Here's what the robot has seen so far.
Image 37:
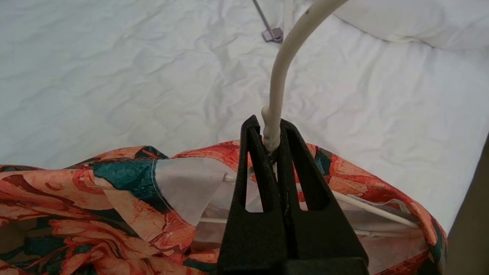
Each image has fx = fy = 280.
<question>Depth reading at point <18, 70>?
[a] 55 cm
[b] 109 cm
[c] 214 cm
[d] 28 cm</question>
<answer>a</answer>
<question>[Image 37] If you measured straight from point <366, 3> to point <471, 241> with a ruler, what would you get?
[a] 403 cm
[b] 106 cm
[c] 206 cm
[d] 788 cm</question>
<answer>b</answer>
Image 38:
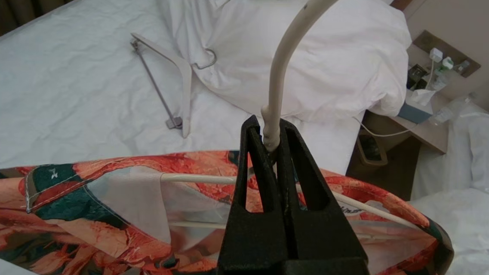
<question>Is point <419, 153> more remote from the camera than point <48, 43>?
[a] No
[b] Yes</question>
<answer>b</answer>
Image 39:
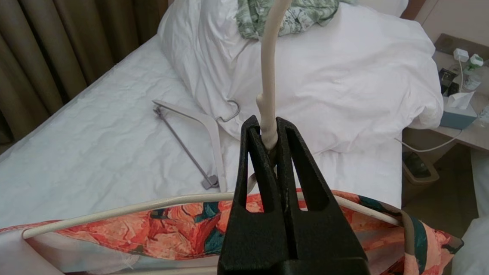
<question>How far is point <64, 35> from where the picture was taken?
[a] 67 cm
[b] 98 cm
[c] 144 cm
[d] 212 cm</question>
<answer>c</answer>
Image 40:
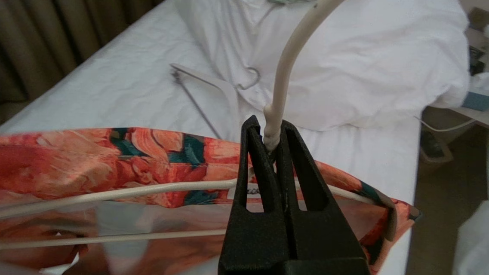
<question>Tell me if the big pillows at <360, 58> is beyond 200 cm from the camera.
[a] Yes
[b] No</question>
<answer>b</answer>
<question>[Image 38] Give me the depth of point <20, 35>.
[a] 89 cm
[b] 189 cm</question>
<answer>a</answer>
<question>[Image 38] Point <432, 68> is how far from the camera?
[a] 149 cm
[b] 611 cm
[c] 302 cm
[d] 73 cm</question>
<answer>a</answer>
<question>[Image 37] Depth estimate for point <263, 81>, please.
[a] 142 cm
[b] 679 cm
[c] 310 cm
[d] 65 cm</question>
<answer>d</answer>
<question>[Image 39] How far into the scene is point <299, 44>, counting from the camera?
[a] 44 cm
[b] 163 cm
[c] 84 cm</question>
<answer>c</answer>
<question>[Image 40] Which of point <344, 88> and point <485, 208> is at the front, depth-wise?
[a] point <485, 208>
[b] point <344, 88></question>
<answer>b</answer>
